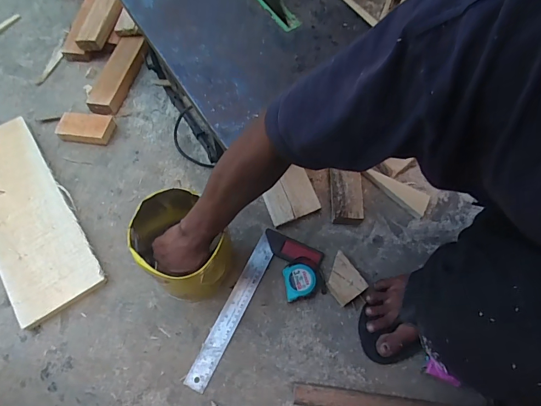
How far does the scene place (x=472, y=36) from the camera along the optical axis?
20.9 centimetres

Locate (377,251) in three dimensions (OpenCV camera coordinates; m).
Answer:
(0.204, 0.093, 0.693)

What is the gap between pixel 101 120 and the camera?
0.785m

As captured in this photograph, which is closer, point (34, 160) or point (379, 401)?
point (379, 401)

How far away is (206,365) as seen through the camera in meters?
0.608

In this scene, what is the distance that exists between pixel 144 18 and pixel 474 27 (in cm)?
56.3

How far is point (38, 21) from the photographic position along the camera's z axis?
3.075 ft

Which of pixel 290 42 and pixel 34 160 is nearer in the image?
pixel 290 42

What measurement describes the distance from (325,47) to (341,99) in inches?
12.86

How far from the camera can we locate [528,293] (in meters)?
0.238

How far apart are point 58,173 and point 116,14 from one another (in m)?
0.399

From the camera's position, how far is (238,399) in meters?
0.587

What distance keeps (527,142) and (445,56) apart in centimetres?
7.4

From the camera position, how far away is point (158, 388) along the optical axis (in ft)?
1.953

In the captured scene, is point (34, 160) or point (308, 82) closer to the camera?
point (308, 82)

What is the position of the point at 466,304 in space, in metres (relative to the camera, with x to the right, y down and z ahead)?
(0.138, 0.071, 0.257)

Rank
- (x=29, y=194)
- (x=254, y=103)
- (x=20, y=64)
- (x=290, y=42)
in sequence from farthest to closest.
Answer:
(x=20, y=64) → (x=29, y=194) → (x=290, y=42) → (x=254, y=103)

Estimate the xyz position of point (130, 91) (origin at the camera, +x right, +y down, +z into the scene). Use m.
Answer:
(-0.326, -0.259, 0.853)

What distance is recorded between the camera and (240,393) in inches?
23.27

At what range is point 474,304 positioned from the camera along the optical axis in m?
0.254

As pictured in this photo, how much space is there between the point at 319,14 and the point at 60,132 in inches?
22.94

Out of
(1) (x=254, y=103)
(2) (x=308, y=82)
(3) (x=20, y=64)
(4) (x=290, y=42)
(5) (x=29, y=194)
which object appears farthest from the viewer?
(3) (x=20, y=64)

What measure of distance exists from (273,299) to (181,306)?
0.537ft
